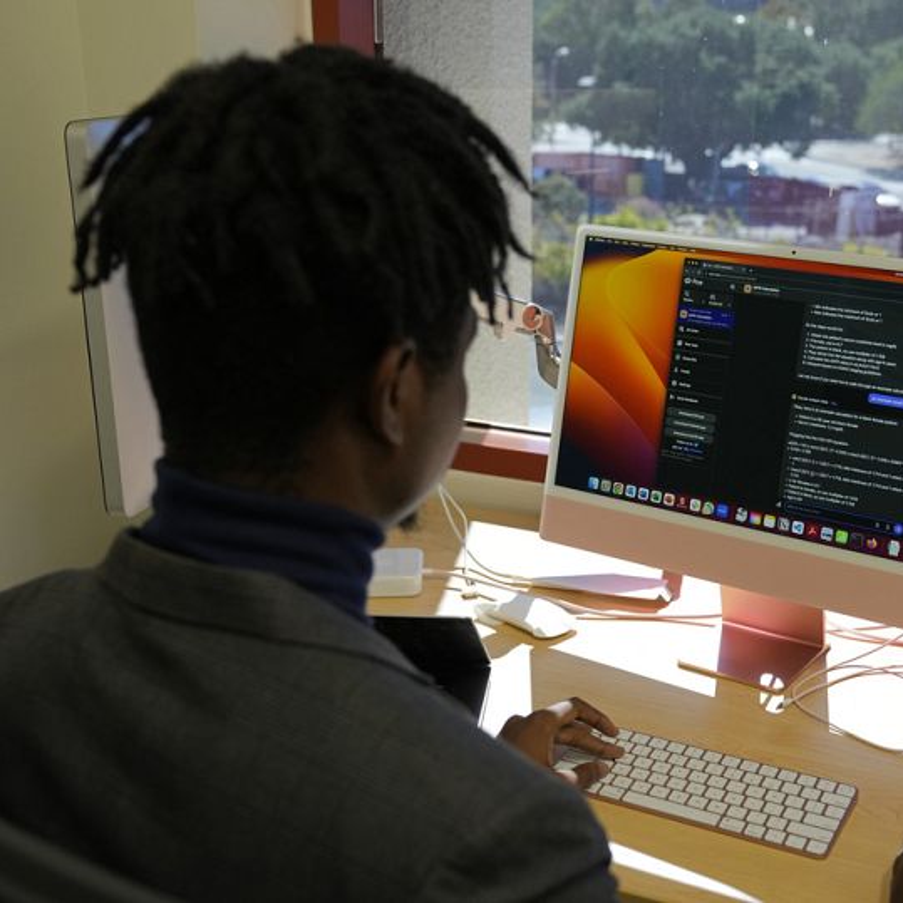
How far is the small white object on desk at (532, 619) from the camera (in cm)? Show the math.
Edge pixels: (481, 603), (574, 633)
True span ≈ 12.2 cm
Span in the image = √((574 − 481)² + (633 − 603)²) = 98 px
Focal length ≈ 1270 px
Depth = focal length × true span ÷ span in the image = 1270 × 12.2 ÷ 98 = 158.1 cm
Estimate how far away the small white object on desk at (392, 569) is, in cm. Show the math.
Edge pixels: (372, 573), (423, 573)
True span ≈ 6.8 cm
Span in the image = 423 − 372 = 51 px
Depth = focal length × true span ÷ span in the image = 1270 × 6.8 ÷ 51 = 169.3 cm
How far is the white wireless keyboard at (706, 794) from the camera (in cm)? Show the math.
Edge pixels: (610, 766), (844, 824)
True span ≈ 23.2 cm
Span in the image = √((844 − 610)² + (824 − 766)²) = 241 px
Depth = focal length × true span ÷ span in the image = 1270 × 23.2 ÷ 241 = 122.3 cm
